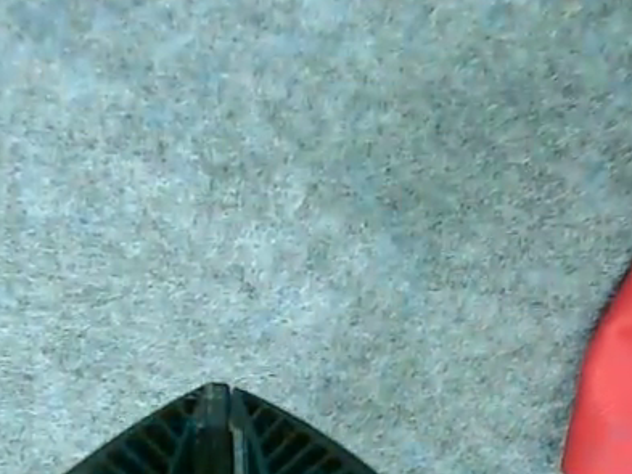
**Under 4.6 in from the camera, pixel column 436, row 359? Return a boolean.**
False

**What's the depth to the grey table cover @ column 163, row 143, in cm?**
16.2 cm.

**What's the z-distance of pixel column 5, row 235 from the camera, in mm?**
167 mm.

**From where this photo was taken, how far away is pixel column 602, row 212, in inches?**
7.0 in.

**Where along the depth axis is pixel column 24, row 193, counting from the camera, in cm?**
16.4 cm.

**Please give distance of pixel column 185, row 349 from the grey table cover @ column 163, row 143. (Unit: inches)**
2.1 in.

